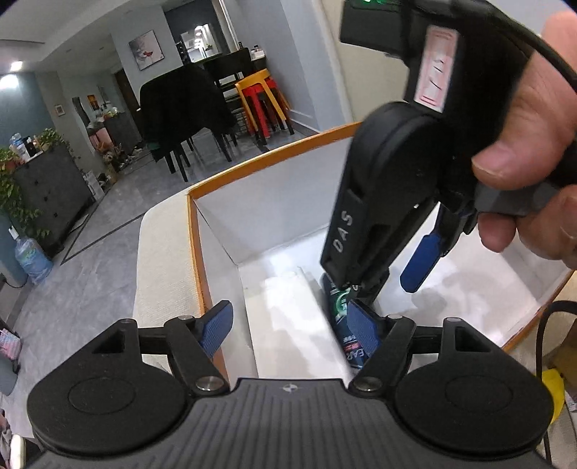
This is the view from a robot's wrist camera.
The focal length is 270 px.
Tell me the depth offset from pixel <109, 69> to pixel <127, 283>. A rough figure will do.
My estimate is -267 cm.

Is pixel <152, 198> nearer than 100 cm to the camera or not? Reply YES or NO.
NO

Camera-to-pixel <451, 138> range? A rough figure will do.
10 cm or so.

